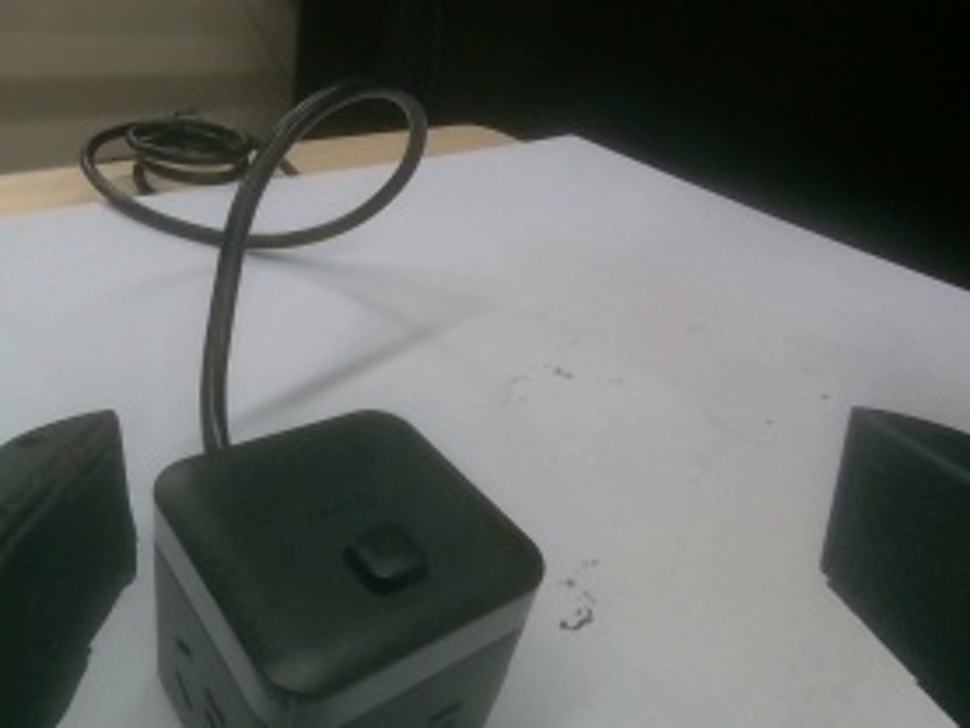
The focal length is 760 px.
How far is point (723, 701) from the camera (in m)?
0.20
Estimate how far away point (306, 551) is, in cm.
13.5
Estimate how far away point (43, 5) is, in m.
1.32
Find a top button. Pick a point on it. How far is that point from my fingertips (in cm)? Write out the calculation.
Where the fingertips would meet: pixel (467, 443), depth ~ 11.4 cm
Top button: pixel (386, 558), depth ~ 13.4 cm
Ahead = object depth - fingertip depth = 13.4 - 11.4 = 2.0 cm
Right of the fingertips ~ -1.2 cm
Down from the fingertips ~ 2.2 cm
Straight-line distance = sqrt(ahead**2 + right**2 + down**2) = sqrt(2.0**2 + (-1.2)**2 + 2.2**2) = 3.2 cm
